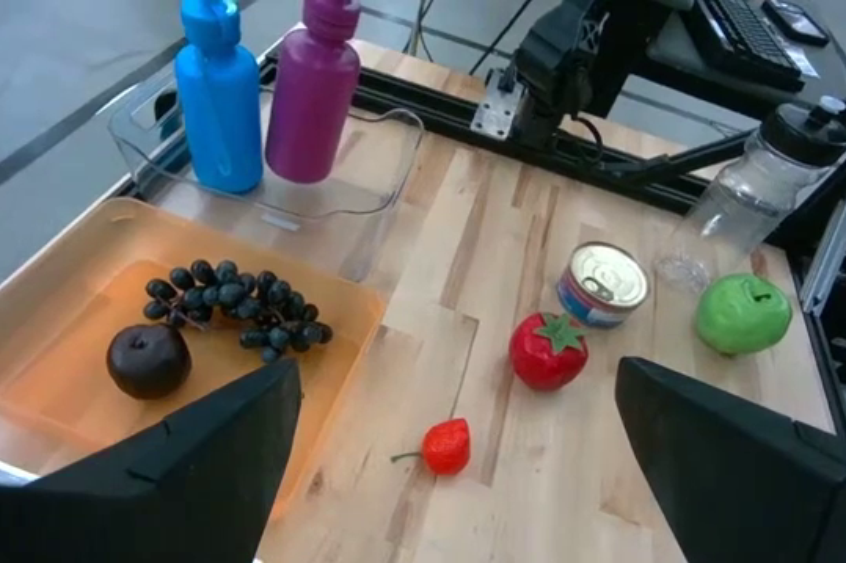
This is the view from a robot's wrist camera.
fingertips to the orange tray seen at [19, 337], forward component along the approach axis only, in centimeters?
25.2cm
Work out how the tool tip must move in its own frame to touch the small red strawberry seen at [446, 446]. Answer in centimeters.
right 1.2cm; down 18.4cm; forward 21.7cm
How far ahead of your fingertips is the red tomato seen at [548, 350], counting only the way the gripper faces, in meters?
0.281m
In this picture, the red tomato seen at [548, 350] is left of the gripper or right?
right
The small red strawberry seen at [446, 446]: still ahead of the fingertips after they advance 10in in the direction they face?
no
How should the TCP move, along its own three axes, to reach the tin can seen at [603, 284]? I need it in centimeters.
right 17.4cm; down 11.4cm; forward 37.7cm
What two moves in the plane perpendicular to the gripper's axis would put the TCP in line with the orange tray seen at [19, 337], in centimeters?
left 31.5cm; down 11.3cm
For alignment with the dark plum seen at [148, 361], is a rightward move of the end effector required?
no
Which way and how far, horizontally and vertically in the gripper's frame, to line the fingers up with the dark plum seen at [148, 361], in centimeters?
left 20.1cm; down 11.7cm
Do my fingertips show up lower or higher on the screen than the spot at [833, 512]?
higher
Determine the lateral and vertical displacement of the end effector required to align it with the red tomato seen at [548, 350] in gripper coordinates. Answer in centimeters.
right 9.9cm; down 13.7cm
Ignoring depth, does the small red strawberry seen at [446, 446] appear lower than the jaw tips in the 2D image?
yes
